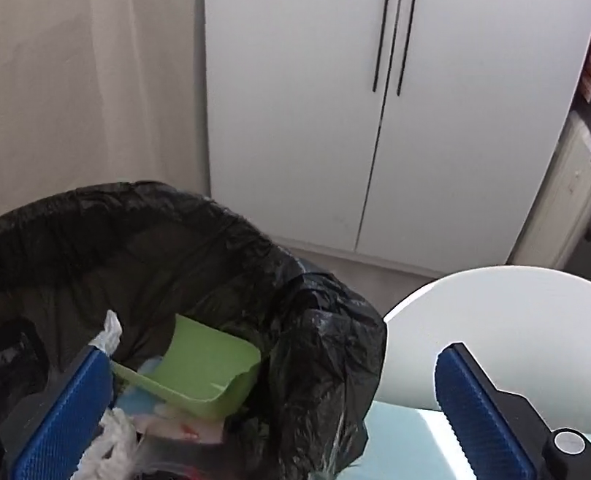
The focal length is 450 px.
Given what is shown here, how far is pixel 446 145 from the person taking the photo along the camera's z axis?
3.771 feet

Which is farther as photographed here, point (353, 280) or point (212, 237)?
point (353, 280)

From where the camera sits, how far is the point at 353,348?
6.85 inches

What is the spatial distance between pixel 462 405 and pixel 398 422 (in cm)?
28.2

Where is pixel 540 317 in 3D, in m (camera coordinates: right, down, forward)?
(0.242, 0.077, 0.391)

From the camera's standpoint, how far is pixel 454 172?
3.912ft

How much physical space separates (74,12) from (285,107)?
0.682m

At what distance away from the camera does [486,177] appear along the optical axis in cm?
117.4

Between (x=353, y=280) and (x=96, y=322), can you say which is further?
(x=353, y=280)

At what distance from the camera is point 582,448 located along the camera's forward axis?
6.6 centimetres

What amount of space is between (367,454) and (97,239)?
0.857 ft

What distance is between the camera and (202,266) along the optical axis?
0.279m

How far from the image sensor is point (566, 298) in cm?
38.6

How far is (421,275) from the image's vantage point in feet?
4.898

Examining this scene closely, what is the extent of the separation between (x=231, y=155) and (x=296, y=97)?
0.293 metres

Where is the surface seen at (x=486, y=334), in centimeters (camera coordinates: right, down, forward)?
(18.5, 9.2, 39.9)

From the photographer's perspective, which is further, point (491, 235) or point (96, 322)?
point (491, 235)

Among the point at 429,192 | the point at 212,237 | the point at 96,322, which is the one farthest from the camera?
the point at 429,192

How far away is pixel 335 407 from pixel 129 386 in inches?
7.76

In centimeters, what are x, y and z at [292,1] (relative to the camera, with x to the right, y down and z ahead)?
(0.0, -58.4, 99.5)

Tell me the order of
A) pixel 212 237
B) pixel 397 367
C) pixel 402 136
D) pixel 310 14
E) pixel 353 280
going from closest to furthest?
pixel 212 237
pixel 397 367
pixel 310 14
pixel 402 136
pixel 353 280

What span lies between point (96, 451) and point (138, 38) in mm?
808

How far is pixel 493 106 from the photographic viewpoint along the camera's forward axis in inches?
40.91
